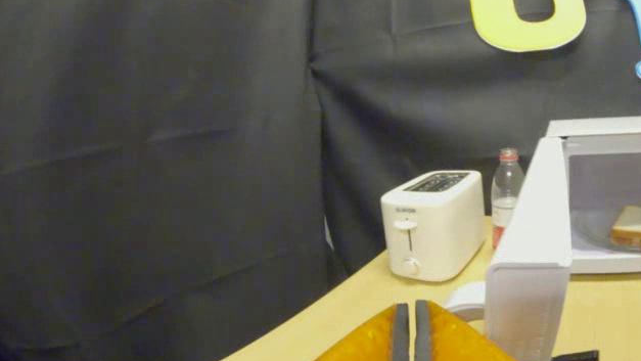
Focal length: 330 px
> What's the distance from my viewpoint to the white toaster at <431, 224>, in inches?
18.8 inches
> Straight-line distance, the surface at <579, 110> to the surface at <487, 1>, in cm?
39.5 centimetres
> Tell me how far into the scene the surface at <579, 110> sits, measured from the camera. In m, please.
0.560 metres
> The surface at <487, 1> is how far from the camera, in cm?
62.7 centimetres
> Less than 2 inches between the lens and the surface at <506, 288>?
no
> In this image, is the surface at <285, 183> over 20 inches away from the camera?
yes
